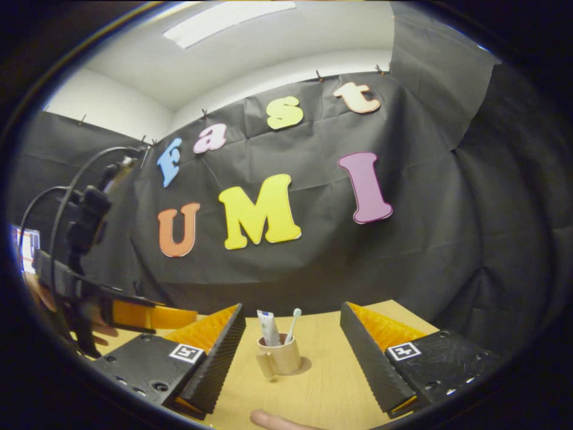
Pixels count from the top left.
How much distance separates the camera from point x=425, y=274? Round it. Roughly 51 centimeters.
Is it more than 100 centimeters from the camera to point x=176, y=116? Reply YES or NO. YES.
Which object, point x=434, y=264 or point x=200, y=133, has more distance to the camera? Point x=200, y=133.
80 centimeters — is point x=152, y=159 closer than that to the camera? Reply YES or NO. NO.
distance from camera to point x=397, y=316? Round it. Roughly 43 centimeters.
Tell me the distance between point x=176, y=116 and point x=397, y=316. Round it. Roughly 350 centimeters.
